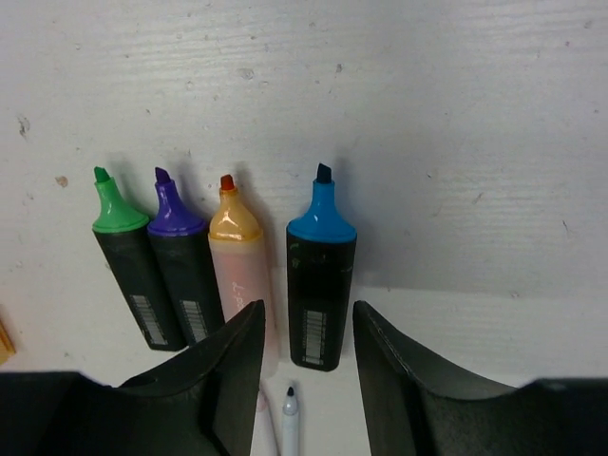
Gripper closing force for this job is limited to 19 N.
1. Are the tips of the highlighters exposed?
Yes, the highlighters have no caps on and their tips are showing.
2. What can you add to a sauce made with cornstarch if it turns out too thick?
A little water or stock
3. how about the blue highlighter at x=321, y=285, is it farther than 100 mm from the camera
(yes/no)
Yes.
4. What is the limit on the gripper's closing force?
The closing force is limited to 19 N.
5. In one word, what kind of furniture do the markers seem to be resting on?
Table
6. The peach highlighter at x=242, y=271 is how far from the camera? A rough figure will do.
158 mm.
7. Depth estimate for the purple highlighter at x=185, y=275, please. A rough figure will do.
164 mm.
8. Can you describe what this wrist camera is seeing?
Several uncapped highlighters lie side by side on a pale, slightly marked surface, with two thin pen-like items below them. Two dark gripper fingers reach in from the bottom of the view, on either side of one of the highlighters. Part of a yellow-orange object shows at the left edge.
